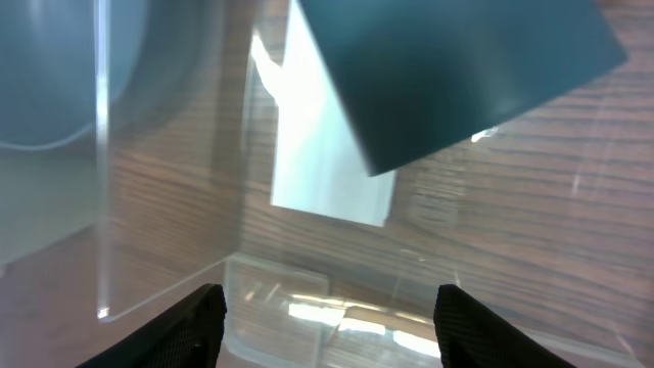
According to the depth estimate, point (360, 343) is 8.5 inches from the camera.
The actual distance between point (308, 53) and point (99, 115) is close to 6.3 inches.
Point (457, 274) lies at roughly 7.5 inches from the camera.
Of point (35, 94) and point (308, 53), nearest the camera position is point (308, 53).
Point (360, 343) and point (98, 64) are 10.2 inches apart.
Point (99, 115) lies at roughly 9.2 inches from the camera.
